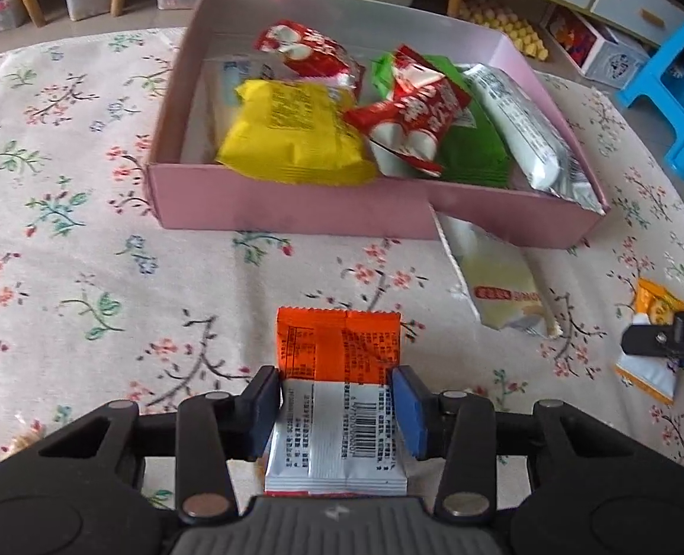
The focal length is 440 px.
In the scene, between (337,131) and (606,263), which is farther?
(606,263)

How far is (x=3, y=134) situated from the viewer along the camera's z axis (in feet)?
0.696

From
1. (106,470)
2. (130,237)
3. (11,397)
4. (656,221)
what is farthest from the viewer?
(656,221)

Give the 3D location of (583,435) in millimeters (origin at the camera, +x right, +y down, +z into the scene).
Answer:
(53, 35, 82)

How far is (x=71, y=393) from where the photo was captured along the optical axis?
0.155 meters

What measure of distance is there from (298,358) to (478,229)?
0.116 metres

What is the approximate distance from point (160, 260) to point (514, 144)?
20.1 cm

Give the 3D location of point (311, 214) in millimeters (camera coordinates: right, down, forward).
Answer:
(-14, -30, 206)

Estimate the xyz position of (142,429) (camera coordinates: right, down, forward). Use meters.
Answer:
(-0.044, 0.034, 0.087)

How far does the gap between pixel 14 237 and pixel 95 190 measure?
5.2cm

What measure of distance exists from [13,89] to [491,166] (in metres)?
0.330

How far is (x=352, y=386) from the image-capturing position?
13.6 cm

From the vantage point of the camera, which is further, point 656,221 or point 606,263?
point 656,221

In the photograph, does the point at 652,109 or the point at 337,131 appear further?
the point at 652,109

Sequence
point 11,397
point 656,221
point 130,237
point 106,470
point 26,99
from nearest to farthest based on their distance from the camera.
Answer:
point 106,470 < point 11,397 < point 130,237 < point 26,99 < point 656,221

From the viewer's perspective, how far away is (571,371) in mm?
212

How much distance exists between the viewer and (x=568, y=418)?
3.40 inches

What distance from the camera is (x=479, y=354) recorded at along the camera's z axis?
0.679ft

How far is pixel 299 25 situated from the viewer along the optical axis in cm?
26.6

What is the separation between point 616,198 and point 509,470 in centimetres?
24.2

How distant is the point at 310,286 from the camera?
0.206 meters

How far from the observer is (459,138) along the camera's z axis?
223 millimetres
